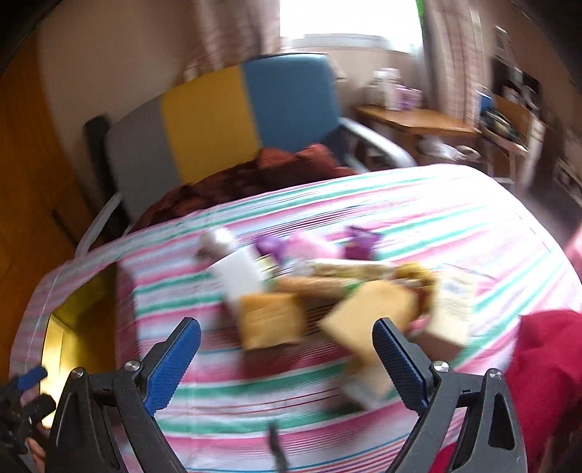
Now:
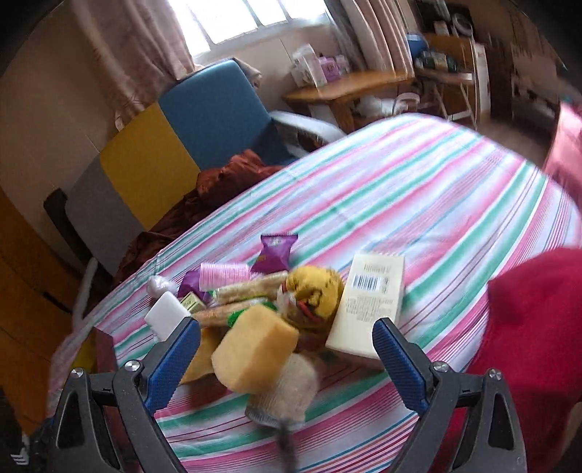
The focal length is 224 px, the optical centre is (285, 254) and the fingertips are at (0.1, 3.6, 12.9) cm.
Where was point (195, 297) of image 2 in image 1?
[274, 261]
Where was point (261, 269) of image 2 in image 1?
[348, 255]
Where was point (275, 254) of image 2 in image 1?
[363, 246]
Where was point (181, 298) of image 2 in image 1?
[253, 258]
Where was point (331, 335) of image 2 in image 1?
[432, 323]
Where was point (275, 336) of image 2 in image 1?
[408, 309]
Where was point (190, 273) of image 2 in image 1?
[262, 237]
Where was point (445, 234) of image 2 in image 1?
[493, 274]
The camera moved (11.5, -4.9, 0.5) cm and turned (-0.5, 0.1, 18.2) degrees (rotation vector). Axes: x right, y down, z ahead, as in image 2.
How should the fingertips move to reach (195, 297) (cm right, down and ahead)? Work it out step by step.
Same point in image 1: (274, 261)
Lens distortion: too large to triangulate
Estimated depth ≈ 30.5 cm
Right of the camera ≈ -13.2 cm
Down from the camera ≈ 6.2 cm
Offset = (right, down, depth) - fingertips = (-13.2, 6.2, 30.5) - (0.1, 3.6, 12.9) = (-13.3, 2.6, 17.6) cm
Would the fingertips close on that exact spot? no
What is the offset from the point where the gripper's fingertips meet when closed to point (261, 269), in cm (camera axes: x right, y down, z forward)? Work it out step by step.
Same point in image 1: (348, 255)
Lens distortion: small
Corrected for the turn = (348, 255) rotated by (0.5, -0.1, -18.2) degrees = (344, 233)
Disparity in x = 344 - 261 = 83 px
Pixels from centre = 344 - 285 = 59 px
Depth = (focal length * move right - pixels from centre * move ahead) / disparity = (224 * 11.5 - 59 * 0.5) / 83 = (2576 - 29.5) / 83 = 2546.5 / 83 = 30.7 cm
Right of the camera = (x - centre x) * depth / focal length = (261 - 285) * 30.7 / 224 = -3.3 cm
Down from the camera = (y - centre y) * depth / focal length = (269 - 254) * 30.7 / 224 = 2.1 cm
Offset = (right, down, depth) - fingertips = (-3.3, 2.1, 30.7) - (0.1, 3.6, 12.9) = (-3.4, -1.5, 17.8) cm
Would the fingertips close on that exact spot? no
